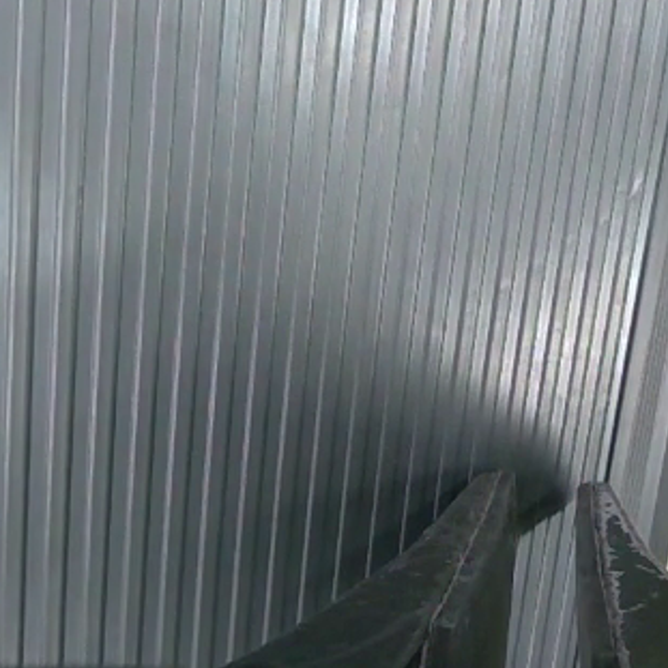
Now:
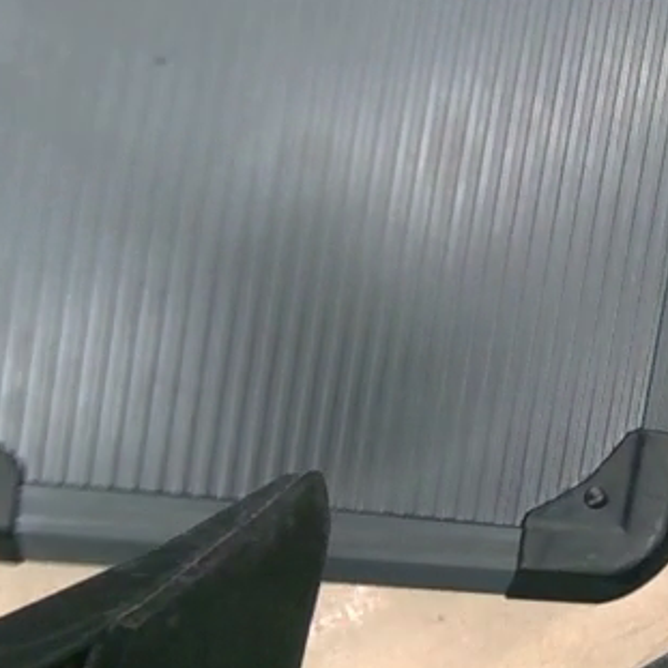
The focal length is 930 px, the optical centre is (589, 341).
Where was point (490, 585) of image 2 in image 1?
out of view
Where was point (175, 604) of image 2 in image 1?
on the gripper
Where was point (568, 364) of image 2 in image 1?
out of view
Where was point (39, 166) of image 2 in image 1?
out of view
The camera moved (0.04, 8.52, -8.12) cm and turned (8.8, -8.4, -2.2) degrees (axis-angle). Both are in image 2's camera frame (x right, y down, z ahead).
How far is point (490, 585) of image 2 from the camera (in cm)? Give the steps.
Same point in image 1: out of view, so can't triangulate
Depth ≈ 23.3 cm
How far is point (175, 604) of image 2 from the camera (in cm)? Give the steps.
Same point in image 1: it moves with the camera, so can't triangulate
Depth ≈ 9.2 cm
